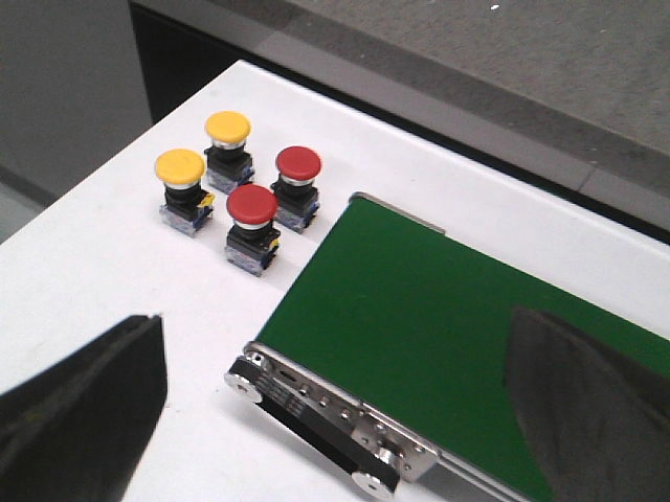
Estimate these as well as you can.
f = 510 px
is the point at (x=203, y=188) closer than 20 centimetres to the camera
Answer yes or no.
No
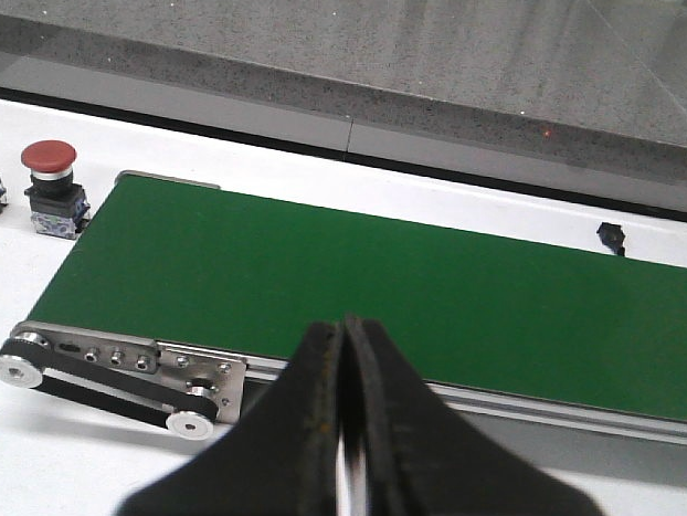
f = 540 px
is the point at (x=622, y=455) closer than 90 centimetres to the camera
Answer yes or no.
Yes
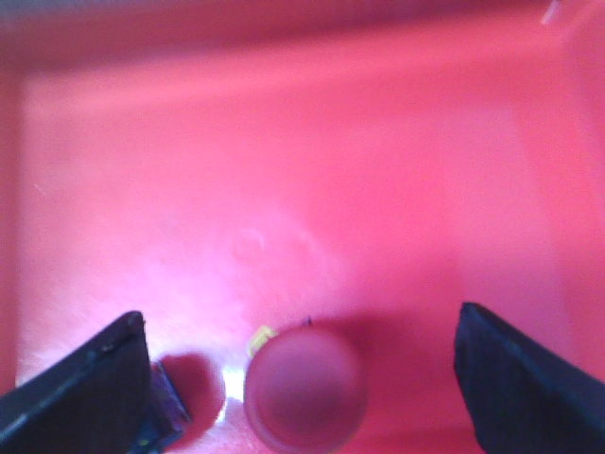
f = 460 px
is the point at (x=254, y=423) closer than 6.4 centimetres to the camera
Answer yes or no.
No
